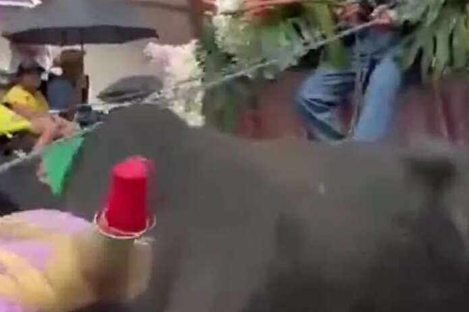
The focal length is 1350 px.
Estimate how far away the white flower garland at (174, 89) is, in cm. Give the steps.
Opposite edges: (171, 44), (189, 124)
Actual size ≈ 33.7 cm
Size in the image = √((189 − 171)² + (124 − 44)²) = 82 px
Distance = focal length × actual size ÷ size in the image = 1350 × 33.7 ÷ 82 = 554.8 cm
